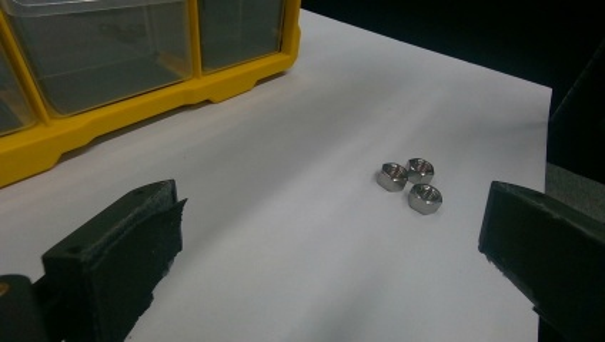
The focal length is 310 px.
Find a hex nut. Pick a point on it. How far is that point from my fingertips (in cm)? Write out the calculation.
Where the fingertips would meet: pixel (328, 191), depth ≈ 11.4 cm
Hex nut: pixel (421, 170), depth ≈ 24.6 cm
Ahead = object depth - fingertip depth = 24.6 - 11.4 = 13.2 cm
Right of the fingertips ≈ 8.5 cm
Down from the fingertips ≈ -0.8 cm
Total distance = √(ahead² + right² + down²) = √(13.2² + 8.5² + (-0.8)²) = 15.7 cm
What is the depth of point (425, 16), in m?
1.098
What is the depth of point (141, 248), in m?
0.073
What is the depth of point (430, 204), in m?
0.221
